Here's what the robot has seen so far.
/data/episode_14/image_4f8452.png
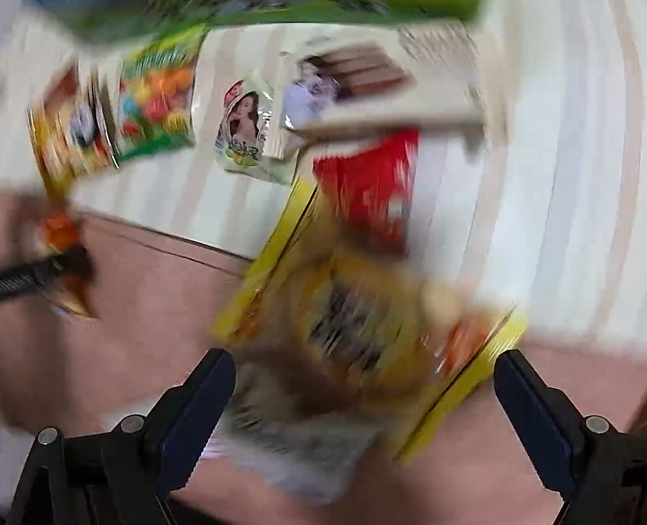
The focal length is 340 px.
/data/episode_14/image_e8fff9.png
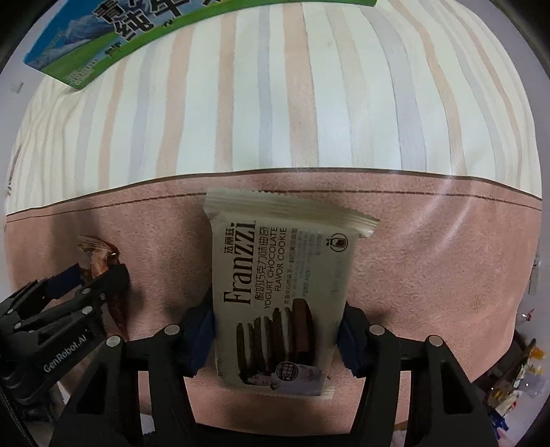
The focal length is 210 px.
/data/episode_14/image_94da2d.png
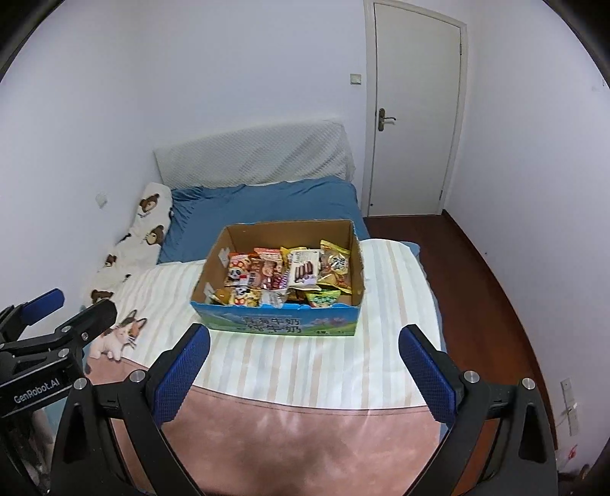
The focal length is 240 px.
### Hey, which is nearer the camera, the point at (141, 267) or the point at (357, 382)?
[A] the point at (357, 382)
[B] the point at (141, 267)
A

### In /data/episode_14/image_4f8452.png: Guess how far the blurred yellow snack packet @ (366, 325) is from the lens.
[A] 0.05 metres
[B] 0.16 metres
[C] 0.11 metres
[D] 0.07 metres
B

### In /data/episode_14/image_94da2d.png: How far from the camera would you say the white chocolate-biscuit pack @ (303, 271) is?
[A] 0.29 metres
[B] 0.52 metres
B

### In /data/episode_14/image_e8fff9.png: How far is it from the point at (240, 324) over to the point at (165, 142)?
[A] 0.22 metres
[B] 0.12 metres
B

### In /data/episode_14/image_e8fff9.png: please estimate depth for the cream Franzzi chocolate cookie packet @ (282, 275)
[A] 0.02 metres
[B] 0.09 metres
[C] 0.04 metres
B

